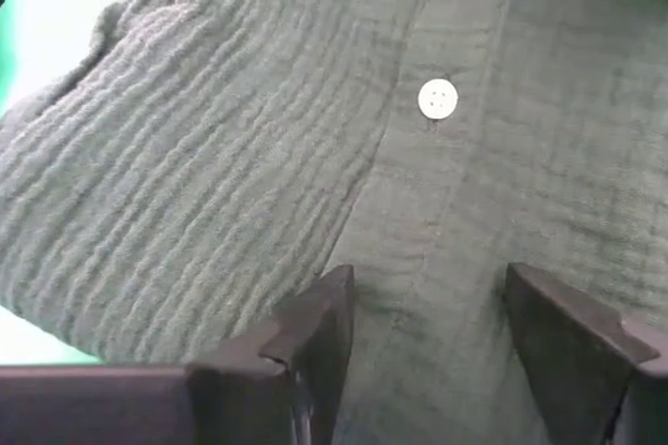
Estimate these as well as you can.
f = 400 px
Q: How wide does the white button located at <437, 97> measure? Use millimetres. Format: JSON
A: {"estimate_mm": 11}
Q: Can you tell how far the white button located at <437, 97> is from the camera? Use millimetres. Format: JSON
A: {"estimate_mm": 116}
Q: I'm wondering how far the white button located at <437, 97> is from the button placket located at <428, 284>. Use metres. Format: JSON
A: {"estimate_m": 0.054}
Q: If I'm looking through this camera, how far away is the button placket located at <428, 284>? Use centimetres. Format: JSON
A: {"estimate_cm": 10.3}
